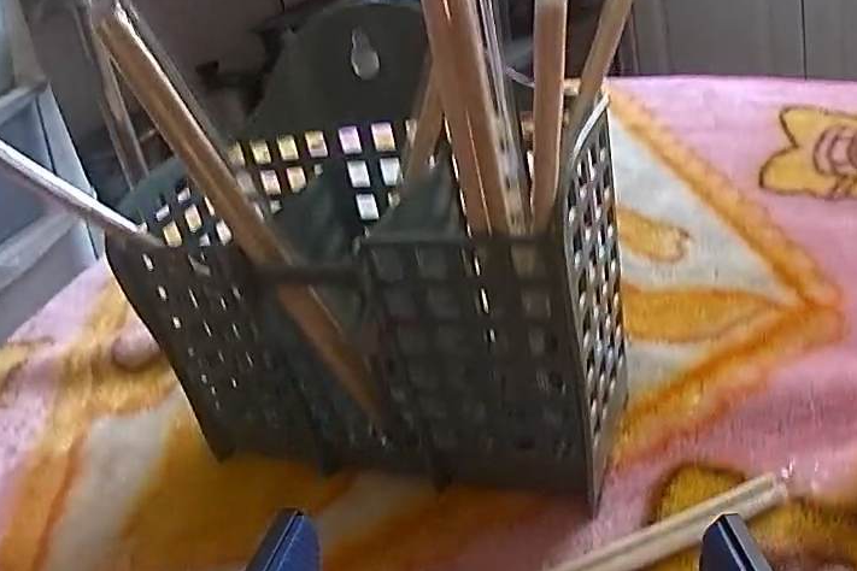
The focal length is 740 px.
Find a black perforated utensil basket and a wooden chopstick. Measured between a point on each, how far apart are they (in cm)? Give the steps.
Black perforated utensil basket: at (492, 342), depth ≈ 22.0 cm
Wooden chopstick: at (652, 543), depth ≈ 22.7 cm
Difference across the image ≈ 8.1 cm
Depth difference = 22.7 - 22.0 = 0.7 cm
Distance = √(difference across the image² + depth difference²) = √(8.1² + 0.7²) = 8.1 cm
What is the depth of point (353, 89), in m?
0.26
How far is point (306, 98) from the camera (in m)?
0.27
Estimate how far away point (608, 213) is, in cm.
23.8
